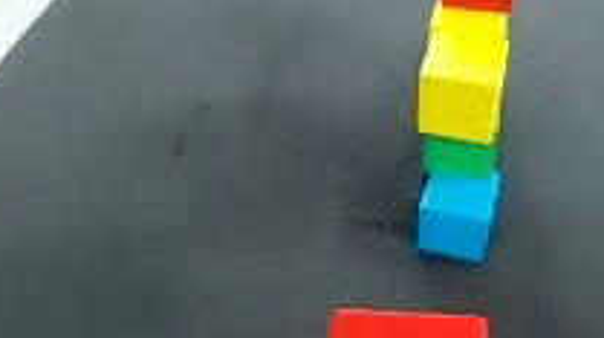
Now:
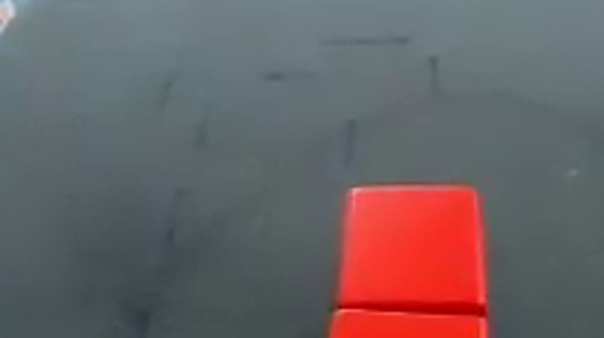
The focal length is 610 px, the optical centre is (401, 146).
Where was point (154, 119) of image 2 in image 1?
out of view
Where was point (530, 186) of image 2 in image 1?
[560, 29]
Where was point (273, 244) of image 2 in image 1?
[375, 36]
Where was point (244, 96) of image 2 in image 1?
out of view
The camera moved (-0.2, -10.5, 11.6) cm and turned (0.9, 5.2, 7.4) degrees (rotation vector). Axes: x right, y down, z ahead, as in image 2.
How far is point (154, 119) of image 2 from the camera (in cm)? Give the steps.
In image 1: out of view, so can't triangulate
Depth by eye ≈ 33.3 cm
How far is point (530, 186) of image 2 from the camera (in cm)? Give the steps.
In image 1: (560, 29)
Lens distortion: too large to triangulate
Depth by eye ≈ 29.7 cm
